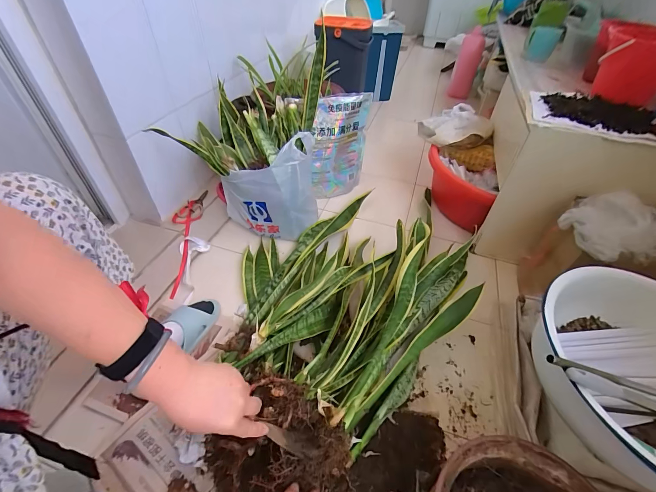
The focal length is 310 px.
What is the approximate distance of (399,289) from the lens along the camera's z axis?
2.127 ft

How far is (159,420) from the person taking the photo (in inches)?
24.29

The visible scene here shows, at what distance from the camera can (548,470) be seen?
0.459 metres

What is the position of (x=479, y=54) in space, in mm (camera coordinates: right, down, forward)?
(930, -1178, 1918)

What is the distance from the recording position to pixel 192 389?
0.350 meters

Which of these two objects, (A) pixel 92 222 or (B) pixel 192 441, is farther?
(B) pixel 192 441

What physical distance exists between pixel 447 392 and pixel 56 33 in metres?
1.139

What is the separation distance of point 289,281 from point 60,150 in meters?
0.661

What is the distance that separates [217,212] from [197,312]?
39.5cm

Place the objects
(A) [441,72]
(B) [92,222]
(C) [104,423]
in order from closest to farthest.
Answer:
(B) [92,222] → (C) [104,423] → (A) [441,72]

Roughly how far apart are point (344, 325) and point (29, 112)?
0.895 metres

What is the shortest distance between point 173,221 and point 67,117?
355mm

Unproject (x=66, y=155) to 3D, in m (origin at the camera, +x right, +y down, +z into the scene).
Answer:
(-0.664, -0.229, 0.789)

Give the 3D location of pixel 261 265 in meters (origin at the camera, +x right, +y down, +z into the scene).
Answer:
(-0.191, 0.054, 0.891)

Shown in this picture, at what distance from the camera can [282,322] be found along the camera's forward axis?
71.6 cm

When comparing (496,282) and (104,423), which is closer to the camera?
(104,423)

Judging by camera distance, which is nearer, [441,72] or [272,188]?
[272,188]

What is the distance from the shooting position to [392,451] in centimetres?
60.3

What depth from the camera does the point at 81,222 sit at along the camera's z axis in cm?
44.5

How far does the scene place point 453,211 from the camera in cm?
108.2

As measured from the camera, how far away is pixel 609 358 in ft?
1.781

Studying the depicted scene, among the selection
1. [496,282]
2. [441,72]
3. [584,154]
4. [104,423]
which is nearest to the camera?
[104,423]

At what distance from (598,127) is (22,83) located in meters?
1.315
